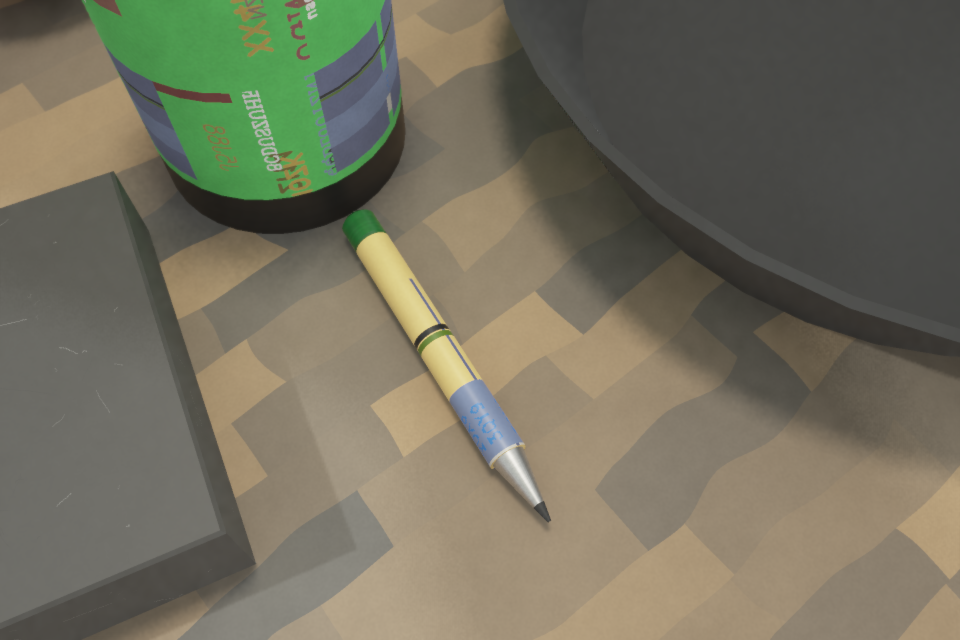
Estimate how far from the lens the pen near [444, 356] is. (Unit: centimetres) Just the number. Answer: 19.8
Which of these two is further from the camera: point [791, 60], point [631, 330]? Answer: point [791, 60]
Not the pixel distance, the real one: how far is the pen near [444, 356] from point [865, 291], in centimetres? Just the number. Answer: 10.5
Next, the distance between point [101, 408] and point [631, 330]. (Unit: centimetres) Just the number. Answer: 12.0
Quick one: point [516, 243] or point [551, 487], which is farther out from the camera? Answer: point [516, 243]
